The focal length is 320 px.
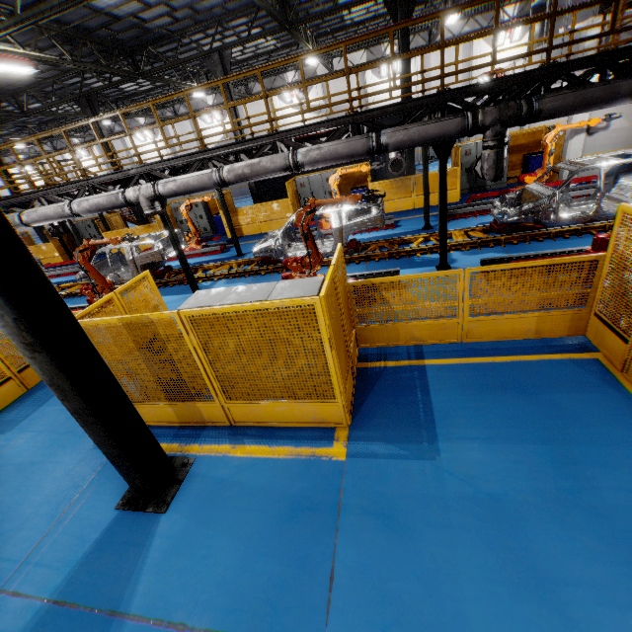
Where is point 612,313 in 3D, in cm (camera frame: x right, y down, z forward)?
(449, -4, 479)

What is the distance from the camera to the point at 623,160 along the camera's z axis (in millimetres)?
8000

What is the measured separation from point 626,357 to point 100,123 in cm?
2288

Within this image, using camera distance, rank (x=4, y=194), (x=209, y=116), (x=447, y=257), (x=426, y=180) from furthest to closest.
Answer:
1. (x=4, y=194)
2. (x=209, y=116)
3. (x=426, y=180)
4. (x=447, y=257)

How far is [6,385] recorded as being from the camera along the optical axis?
7.30 meters

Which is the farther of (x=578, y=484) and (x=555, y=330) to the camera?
(x=555, y=330)

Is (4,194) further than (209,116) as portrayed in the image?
Yes

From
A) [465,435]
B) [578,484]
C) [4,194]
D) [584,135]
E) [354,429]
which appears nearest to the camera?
[578,484]

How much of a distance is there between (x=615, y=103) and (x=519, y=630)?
8661 mm

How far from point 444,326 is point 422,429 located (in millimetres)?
2180

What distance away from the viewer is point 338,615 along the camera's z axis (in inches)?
117

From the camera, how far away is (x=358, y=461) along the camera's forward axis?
4.31 metres

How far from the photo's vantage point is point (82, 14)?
36.4 feet

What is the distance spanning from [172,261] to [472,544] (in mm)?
16186

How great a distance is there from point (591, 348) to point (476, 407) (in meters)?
2.40

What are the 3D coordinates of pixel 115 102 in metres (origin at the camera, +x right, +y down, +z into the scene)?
(-14.81, -15.75, 23.28)

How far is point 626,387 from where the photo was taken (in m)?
4.47

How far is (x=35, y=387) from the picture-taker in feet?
25.5

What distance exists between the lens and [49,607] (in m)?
3.53

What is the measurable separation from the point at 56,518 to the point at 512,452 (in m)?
6.29

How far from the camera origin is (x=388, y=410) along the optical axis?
16.3 ft

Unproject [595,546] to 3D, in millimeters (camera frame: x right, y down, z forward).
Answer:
(2694, 2219, 3041)

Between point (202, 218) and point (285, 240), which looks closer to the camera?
point (285, 240)
